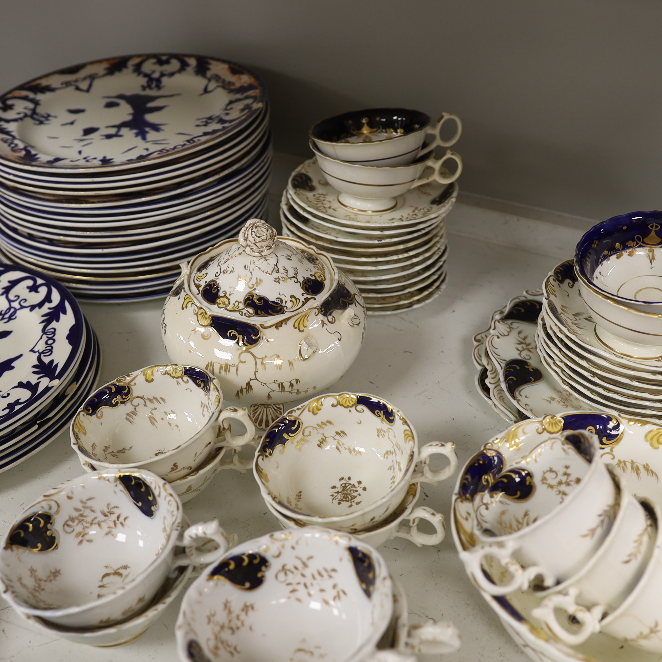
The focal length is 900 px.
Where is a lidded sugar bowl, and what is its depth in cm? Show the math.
Pixel: (264, 319)
Endpoints: (169, 297), (361, 342)
Size in pixels = sqrt((361 - 169)**2 + (342 - 297)**2) = 197 px
True size ~ 13.3 cm
Depth = focal length * true size / size in pixels = 900 * 13.3 / 197 = 60.8 cm
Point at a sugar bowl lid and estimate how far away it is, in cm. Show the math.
Pixel: (260, 274)
Endpoints: (188, 276), (335, 272)
Size in pixels = sqrt((335 - 188)**2 + (276 - 272)**2) = 147 px
True size ~ 9.9 cm
Depth = focal length * true size / size in pixels = 900 * 9.9 / 147 = 60.6 cm
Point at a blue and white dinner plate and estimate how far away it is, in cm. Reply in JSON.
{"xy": [131, 180], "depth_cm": 69.7}
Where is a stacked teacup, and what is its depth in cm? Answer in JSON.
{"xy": [102, 556], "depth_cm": 54.9}
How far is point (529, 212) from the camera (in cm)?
80.7
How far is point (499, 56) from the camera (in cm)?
73.2
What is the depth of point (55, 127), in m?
0.786
